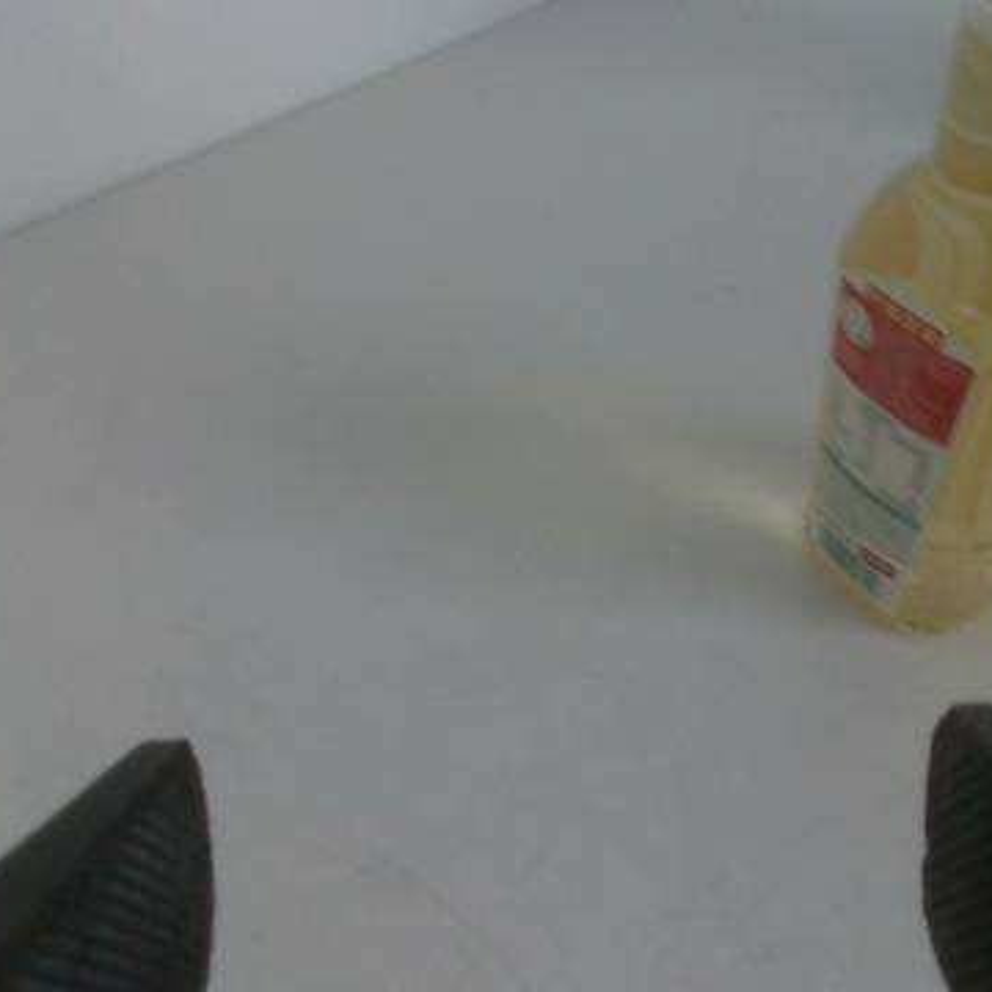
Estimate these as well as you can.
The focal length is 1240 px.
- For alignment with the yellow-liquid bottle at pixel (x=982, y=321), how should the TCP move sideways and vertically in the tool frame in metres?
- Right 0.089 meters, up 0.008 meters.
- What is the depth value of the yellow-liquid bottle at pixel (x=982, y=321) in metres?
- 0.262 meters.
